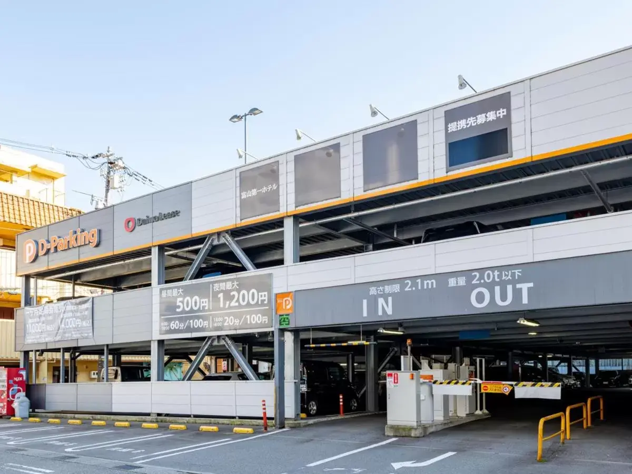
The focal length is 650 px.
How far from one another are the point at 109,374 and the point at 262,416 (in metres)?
16.0

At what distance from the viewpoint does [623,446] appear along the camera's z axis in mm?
12914

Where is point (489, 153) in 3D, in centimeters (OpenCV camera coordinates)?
(396, -191, 1473)

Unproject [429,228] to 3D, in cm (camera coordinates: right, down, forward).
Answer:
(356, -27, 2022)

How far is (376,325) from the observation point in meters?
18.1

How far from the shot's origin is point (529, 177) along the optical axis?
14922mm

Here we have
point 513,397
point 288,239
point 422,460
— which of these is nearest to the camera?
point 422,460

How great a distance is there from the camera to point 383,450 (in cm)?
1349

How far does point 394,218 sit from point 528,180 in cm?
536

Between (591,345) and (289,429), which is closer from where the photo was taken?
(289,429)

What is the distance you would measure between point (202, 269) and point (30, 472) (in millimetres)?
15458

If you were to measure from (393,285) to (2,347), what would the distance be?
2746cm

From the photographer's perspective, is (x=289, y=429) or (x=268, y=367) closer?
(x=289, y=429)

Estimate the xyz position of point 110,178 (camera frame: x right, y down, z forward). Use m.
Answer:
(-16.44, -4.65, 51.56)

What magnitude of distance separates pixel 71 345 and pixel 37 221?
12.4 m

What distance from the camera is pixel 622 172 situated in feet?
50.6

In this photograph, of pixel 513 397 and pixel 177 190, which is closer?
pixel 177 190

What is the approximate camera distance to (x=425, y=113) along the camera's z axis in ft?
52.0

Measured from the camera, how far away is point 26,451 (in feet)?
48.8

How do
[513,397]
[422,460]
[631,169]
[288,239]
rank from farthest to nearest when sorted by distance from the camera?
[513,397] > [288,239] > [631,169] > [422,460]

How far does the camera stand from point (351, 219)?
18688mm

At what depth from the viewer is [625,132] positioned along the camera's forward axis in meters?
12.9

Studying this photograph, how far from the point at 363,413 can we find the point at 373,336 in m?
2.65
